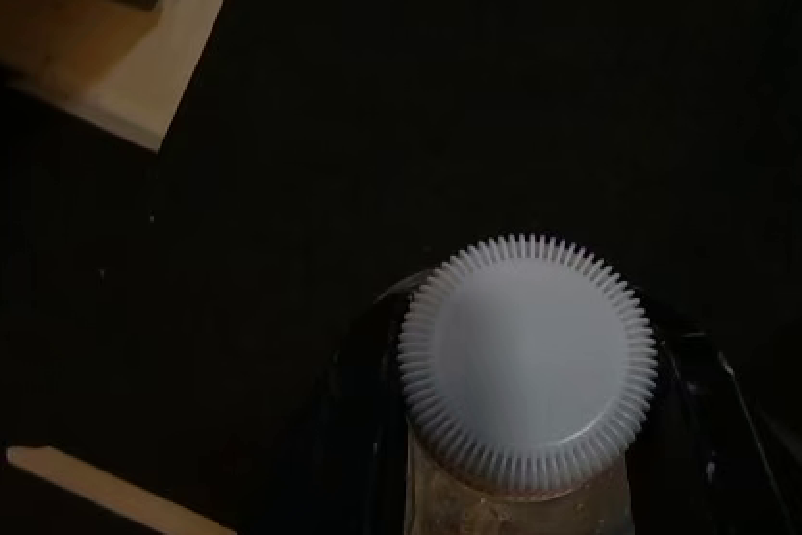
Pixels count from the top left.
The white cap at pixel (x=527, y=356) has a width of 2.7 centimetres.
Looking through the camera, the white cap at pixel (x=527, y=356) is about 8.0 centimetres away.
